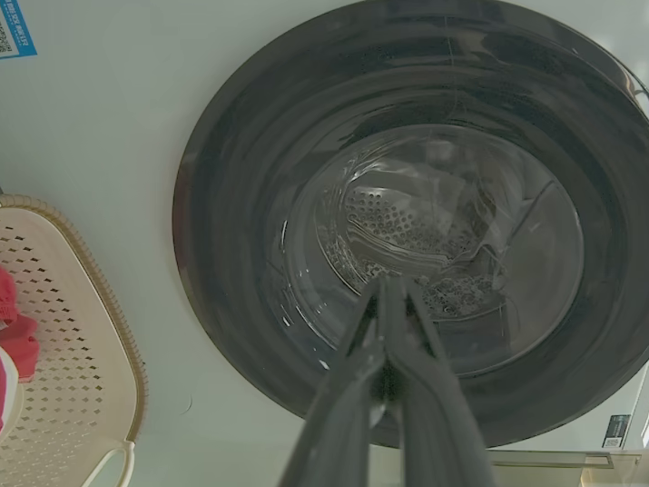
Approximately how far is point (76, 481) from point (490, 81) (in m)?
0.572

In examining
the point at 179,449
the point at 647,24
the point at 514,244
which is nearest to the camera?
the point at 647,24

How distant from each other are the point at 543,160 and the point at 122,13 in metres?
0.381

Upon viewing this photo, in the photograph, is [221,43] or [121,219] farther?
[121,219]

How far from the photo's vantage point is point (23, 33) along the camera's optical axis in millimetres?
427

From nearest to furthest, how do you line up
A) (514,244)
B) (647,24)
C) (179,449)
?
(647,24) → (514,244) → (179,449)

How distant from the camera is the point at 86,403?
20.56 inches

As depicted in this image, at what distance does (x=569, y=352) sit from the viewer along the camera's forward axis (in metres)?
0.429

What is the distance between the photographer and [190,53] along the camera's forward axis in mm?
409

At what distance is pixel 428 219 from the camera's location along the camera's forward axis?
0.466 metres

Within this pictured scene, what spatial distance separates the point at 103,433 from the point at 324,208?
36.1 cm

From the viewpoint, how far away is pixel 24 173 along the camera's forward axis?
489 mm

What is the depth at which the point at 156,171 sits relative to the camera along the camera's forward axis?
46.1cm

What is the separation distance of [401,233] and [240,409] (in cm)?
32.4

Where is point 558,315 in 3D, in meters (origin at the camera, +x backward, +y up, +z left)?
(-0.429, -0.074, -0.242)

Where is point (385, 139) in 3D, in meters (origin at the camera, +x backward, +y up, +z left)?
(-0.416, 0.096, -0.057)

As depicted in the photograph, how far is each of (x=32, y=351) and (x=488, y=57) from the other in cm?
52.0

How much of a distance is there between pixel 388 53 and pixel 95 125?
0.929 feet

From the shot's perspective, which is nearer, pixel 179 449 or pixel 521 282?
pixel 521 282

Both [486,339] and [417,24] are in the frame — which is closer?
[417,24]

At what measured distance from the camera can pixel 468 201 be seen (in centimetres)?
43.8

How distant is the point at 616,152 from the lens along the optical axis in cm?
34.9

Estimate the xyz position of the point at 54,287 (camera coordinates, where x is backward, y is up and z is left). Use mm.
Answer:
(-469, -45, 266)
